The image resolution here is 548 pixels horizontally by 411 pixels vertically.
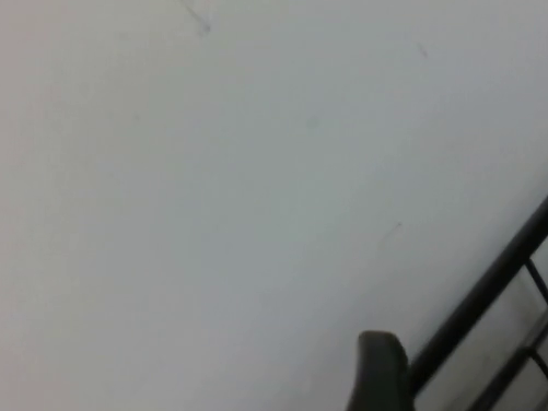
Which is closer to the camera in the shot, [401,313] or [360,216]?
[360,216]

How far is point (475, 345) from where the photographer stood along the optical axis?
0.287m

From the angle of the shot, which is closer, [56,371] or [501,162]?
[56,371]

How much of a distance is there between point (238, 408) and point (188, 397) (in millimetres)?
21

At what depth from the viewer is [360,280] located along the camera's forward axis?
0.246 m

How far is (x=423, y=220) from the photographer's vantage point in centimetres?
25.4

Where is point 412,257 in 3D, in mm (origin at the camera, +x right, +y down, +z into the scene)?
(54, 20, 257)

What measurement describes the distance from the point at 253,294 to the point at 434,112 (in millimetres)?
95

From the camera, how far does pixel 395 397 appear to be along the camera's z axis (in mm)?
87

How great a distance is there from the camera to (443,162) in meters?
0.252

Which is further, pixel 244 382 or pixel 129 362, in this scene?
pixel 244 382

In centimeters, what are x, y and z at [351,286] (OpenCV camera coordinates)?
(2.9, 3.0, 24.4)

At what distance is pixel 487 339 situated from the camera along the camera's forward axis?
290 mm

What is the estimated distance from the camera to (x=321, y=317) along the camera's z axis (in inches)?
9.47

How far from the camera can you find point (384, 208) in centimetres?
24.3

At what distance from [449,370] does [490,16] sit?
5.71 inches

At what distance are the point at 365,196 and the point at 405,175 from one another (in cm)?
1.9
